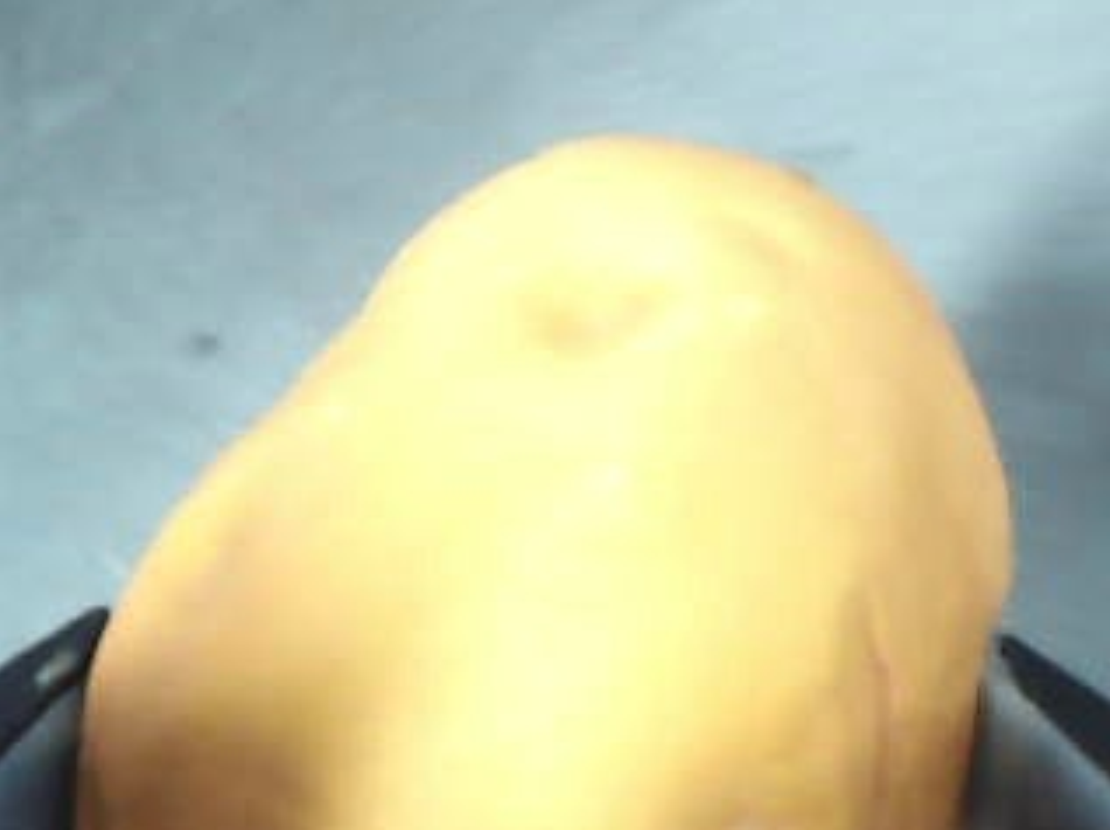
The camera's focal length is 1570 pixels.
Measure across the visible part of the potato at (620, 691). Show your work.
True span ≈ 6.4 cm
Edges: (109, 634), (968, 731)
Span in pixels = √((968 − 109)² + (731 − 634)²) = 864 px
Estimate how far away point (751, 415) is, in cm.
10.6
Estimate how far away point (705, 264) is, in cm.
11.4
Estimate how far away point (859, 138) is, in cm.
29.6
